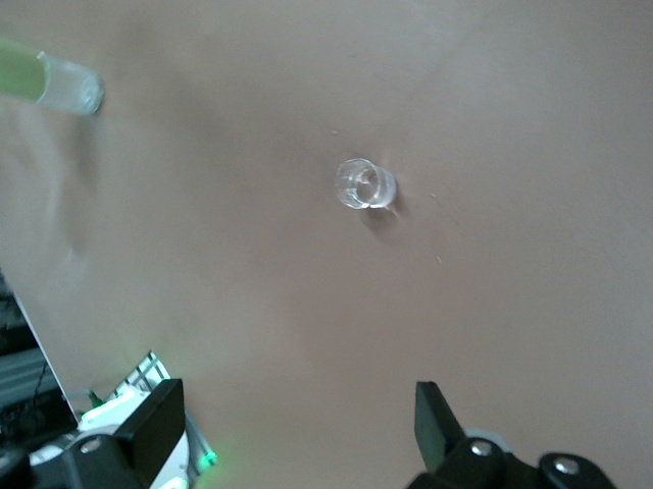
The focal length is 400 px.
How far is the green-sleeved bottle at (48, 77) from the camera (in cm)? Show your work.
True size ~ 7.4 cm
Edges: (41, 104), (55, 57)
Size in pixels = sqrt((55 - 41)**2 + (104 - 57)**2) = 49 px
Depth = focal length * true size / size in pixels = 400 * 7.4 / 49 = 60.4 cm
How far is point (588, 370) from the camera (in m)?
0.357
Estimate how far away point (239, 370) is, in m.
0.545
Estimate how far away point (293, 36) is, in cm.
47.5
